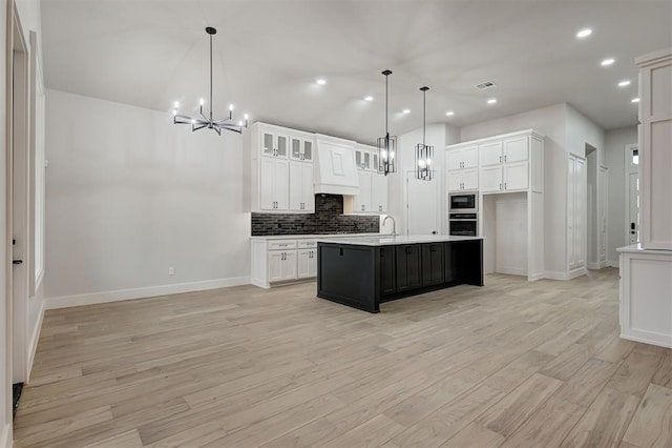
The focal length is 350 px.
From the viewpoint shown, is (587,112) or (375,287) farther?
(587,112)

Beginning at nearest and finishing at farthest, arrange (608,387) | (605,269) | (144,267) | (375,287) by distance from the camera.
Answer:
(608,387) < (375,287) < (144,267) < (605,269)

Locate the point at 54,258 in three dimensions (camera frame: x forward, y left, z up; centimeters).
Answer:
(477, 386, -47)

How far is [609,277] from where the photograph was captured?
703 centimetres

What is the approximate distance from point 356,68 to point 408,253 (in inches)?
111

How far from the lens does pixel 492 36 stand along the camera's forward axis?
14.0 ft

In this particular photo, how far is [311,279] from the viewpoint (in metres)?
6.90

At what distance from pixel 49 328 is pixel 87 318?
447mm

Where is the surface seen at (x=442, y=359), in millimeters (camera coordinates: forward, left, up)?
(2936, -899, -1138)

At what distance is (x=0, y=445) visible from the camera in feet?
5.19

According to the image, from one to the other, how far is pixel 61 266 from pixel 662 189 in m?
7.08

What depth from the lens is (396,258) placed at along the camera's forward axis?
16.4ft

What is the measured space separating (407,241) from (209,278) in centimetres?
355

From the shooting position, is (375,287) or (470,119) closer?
(375,287)

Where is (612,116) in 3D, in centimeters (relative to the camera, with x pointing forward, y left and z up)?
(751, -597, 232)

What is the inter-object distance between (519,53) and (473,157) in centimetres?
290

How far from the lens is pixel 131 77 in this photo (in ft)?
15.7

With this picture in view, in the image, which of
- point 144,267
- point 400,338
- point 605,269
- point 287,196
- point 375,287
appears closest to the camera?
point 400,338

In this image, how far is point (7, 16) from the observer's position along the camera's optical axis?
1855 millimetres

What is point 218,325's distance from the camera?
3.97 metres

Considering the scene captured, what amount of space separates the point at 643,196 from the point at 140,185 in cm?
640

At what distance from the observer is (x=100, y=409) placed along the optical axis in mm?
2193

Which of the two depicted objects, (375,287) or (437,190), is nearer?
(375,287)
